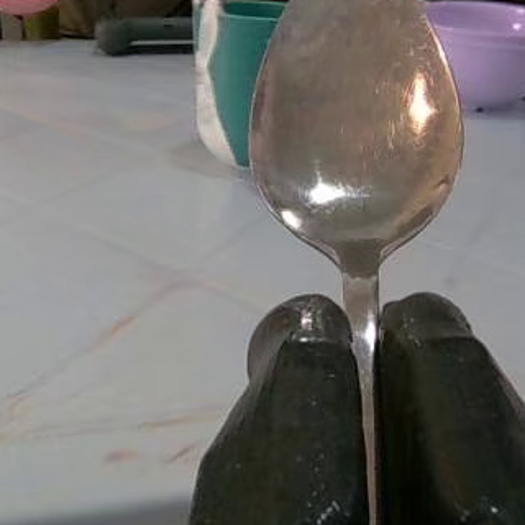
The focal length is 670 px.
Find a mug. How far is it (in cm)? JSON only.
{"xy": [232, 28], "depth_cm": 37.0}
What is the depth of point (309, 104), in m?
0.12
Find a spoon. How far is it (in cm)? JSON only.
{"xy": [355, 143], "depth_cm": 11.7}
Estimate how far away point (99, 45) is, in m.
0.72
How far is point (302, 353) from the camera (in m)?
0.08
